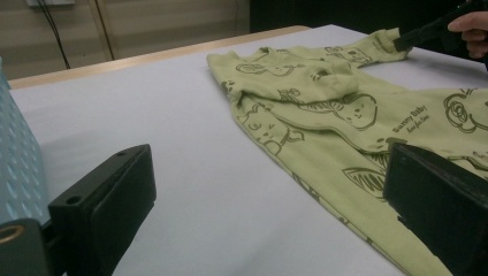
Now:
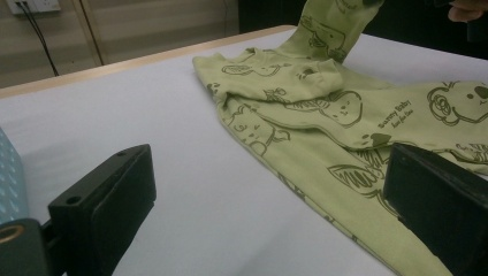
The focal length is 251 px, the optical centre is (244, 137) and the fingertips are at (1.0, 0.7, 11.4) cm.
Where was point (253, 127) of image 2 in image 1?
[268, 126]
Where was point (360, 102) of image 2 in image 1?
[375, 106]
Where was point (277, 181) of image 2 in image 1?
[291, 181]
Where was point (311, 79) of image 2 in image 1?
[325, 81]
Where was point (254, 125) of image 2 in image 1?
[269, 125]
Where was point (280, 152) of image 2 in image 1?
[294, 152]
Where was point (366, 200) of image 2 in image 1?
[381, 204]
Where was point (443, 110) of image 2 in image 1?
[460, 117]
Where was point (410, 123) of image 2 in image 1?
[425, 129]
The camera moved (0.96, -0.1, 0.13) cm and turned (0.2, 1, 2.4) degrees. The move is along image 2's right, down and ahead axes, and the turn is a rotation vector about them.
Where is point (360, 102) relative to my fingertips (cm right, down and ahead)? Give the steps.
Same point in image 1: (375, 106)
Lens distortion: small
Without the rotation = (375, 106) rotated by (-0.2, -1, -2.4) degrees = (368, 102)
Disparity in x = 368 − 360 = 8 px, too small to triangulate
Depth ≈ 28.0 cm
Right of the camera ≈ 13.1 cm
Down from the camera ≈ -3.9 cm
From the fingertips = (right, down, depth) − fingertips = (13.1, -3.9, 28.0) − (1.0, 0.7, 11.4) = (12.1, -4.6, 16.6) cm
Between the fingers? no
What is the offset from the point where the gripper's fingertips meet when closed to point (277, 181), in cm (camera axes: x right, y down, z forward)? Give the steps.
Same point in image 1: (291, 181)
Lens distortion: small
Without the rotation = (291, 181) rotated by (-0.2, -1, -2.4) degrees = (288, 180)
Disparity in x = 288 − 277 = 11 px
Pixels from centre = 288 − 244 = 44 px
Depth = (focal length × move right − pixels from centre × move ahead) / disparity = (251 × 0.96 − 44 × 0.13) / 11 = (240.96 − 5.72) / 11 = 235.24 / 11 = 21.4 cm
Right of the camera = (x − centre x) × depth / focal length = (277 − 244) × 21.4 / 251 = 2.8 cm
Down from the camera = (y − centre y) × depth / focal length = (181 − 137) × 21.4 / 251 = 3.8 cm
From the fingertips = (right, down, depth) − fingertips = (2.8, 3.8, 21.4) − (1.0, 0.7, 11.4) = (1.8, 3.1, 10.0) cm
Between the fingers? no
